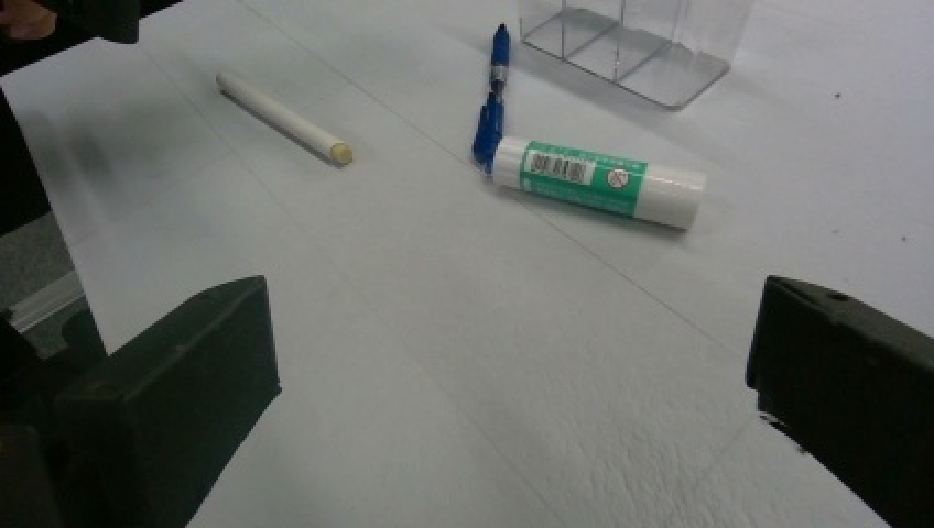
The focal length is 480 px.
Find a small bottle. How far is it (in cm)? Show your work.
Pixel: (646, 192)
Edges: (494, 159), (698, 202)
Span in pixels = sqrt((698 - 494)^2 + (202 - 159)^2) = 208 px
Actual span: about 9.5 cm
Depth = focal length * actual span / span in pixels = 480 * 9.5 / 208 = 21.9 cm
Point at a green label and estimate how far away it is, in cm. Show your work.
Pixel: (578, 177)
Edges: (524, 166), (638, 189)
Span in pixels = sqrt((638 - 524)^2 + (189 - 166)^2) = 116 px
Actual span: about 5.4 cm
Depth = focal length * actual span / span in pixels = 480 * 5.4 / 116 = 22.3 cm
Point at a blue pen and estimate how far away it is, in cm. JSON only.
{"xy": [487, 137], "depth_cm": 26.5}
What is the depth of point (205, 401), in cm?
6.8
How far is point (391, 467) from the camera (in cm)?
18.0
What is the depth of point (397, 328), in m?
0.213
